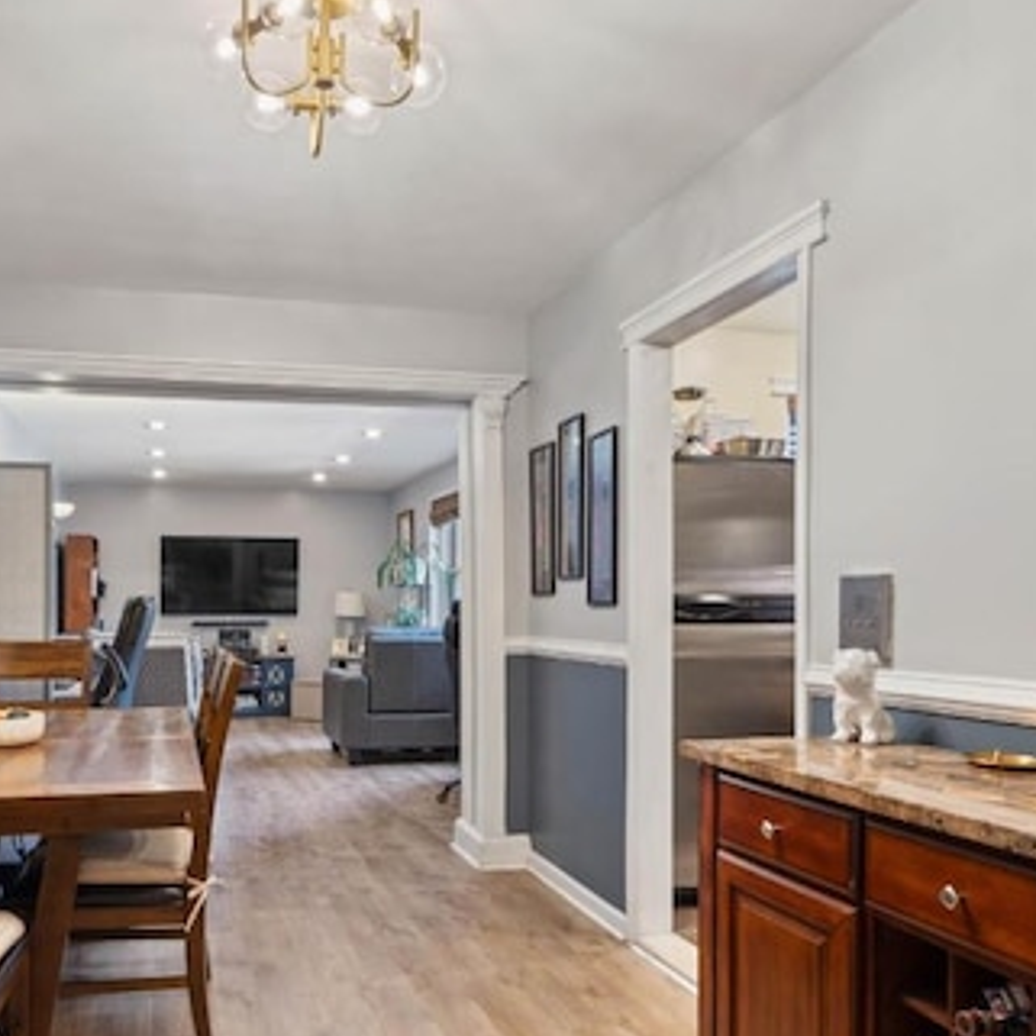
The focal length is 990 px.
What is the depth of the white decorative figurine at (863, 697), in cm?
198.5
